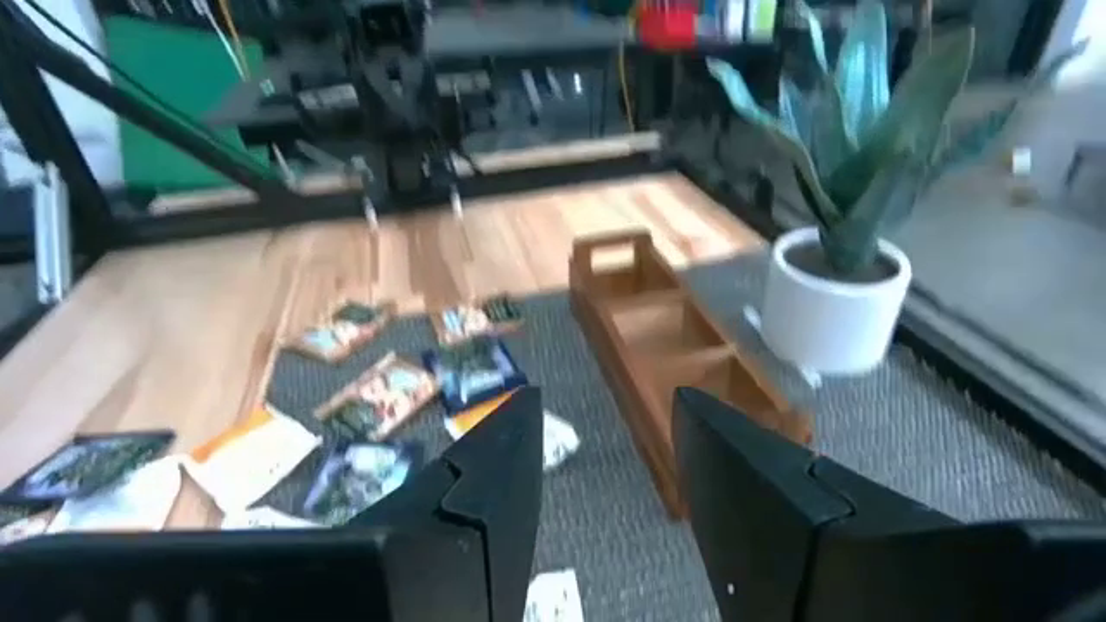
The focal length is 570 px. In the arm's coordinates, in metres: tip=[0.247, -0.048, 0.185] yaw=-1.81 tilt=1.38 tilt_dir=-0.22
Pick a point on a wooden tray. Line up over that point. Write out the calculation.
Wooden tray: at (664, 329)
Spot straight below the gripper: below the picture
Offset right in the picture ≈ 0.055 m
Offset up in the picture ≈ 0.287 m
Picture right, in the arm's axes = (cos(yaw), sin(yaw)) = (cos(-1.81), sin(-1.81)) = (-0.237, -0.972)
Picture up, in the arm's axes = (-sin(yaw), cos(yaw)) = (0.972, -0.237)
Move = offset right × picture right + offset up × picture up = 0.055 × (-0.237, -0.972) + 0.287 × (0.972, -0.237) = (0.266, -0.121) m
Target = tip + move = (0.247, -0.048) + (0.266, -0.121) = (0.513, -0.169) m
Distance to move = √(0.266² + (-0.121)²) = 0.292 m
Already lined up (within 0.02 m)? 0.292 ≥ 0.02, so no
